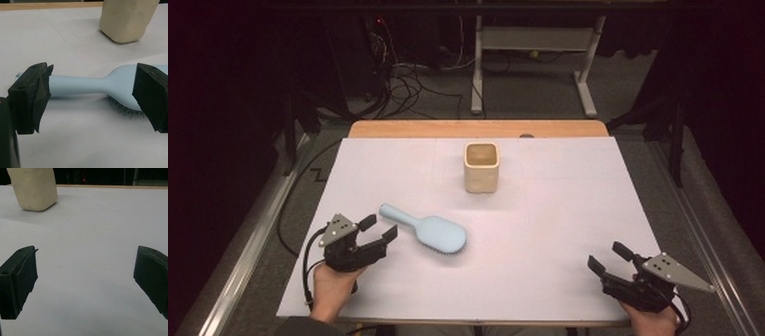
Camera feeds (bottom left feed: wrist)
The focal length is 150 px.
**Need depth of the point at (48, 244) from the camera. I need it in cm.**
approx. 24.0 centimetres

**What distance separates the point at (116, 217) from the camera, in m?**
approx. 0.296 metres

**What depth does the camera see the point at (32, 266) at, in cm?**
approx. 9.0 centimetres

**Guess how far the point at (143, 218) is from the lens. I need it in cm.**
approx. 28.4 centimetres

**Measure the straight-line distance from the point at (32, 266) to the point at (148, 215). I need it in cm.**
approx. 26.5 centimetres

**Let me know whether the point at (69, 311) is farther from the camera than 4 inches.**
yes

